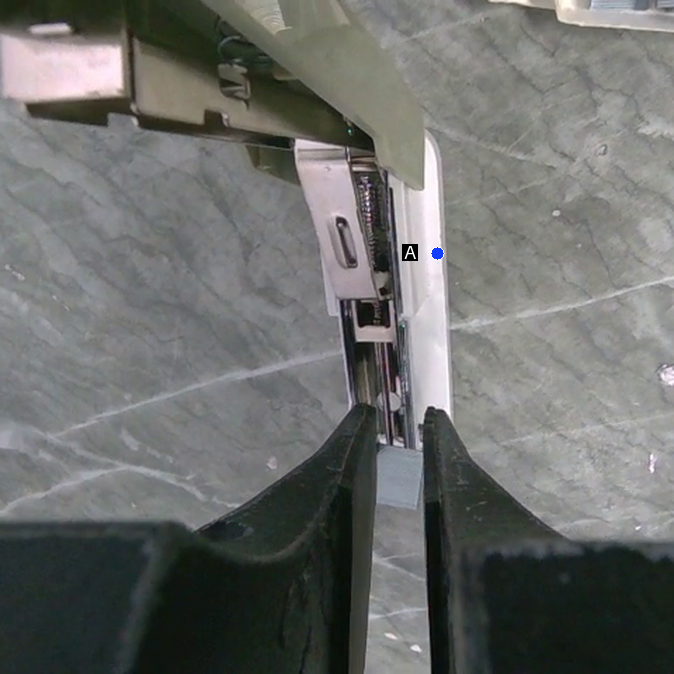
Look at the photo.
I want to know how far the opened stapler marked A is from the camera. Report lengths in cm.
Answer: Estimated at 16 centimetres.
